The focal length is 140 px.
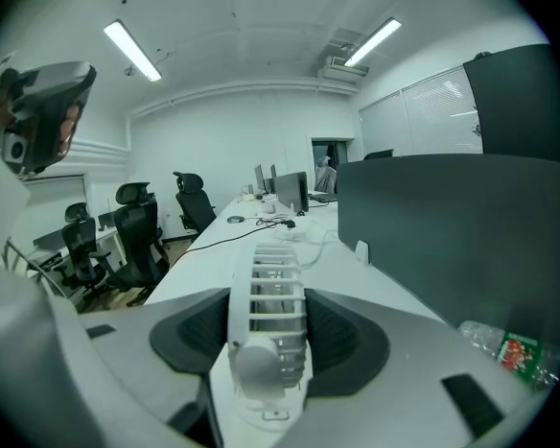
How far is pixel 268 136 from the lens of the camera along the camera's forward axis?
2571 millimetres

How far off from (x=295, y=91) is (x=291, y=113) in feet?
1.810

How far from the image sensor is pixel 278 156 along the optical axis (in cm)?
271.7

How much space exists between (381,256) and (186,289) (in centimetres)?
47.6

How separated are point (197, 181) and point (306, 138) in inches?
99.79

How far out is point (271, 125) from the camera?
2.515 meters

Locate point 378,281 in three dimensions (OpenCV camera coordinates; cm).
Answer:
(21.8, 12.7, 27.8)

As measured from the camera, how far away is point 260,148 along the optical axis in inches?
102.49

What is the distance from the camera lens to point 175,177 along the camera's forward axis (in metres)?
2.403

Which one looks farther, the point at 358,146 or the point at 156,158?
the point at 358,146

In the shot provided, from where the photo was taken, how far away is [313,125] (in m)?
2.660

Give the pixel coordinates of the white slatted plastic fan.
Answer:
(277,266)

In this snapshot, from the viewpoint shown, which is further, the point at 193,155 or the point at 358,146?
the point at 358,146

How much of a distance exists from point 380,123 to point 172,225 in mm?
4674

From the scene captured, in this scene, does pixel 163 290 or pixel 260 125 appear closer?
pixel 163 290

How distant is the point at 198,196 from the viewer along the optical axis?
1006 millimetres

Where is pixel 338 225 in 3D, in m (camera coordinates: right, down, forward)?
(0.188, 0.007, 0.447)

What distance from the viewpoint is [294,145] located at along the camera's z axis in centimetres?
271.3
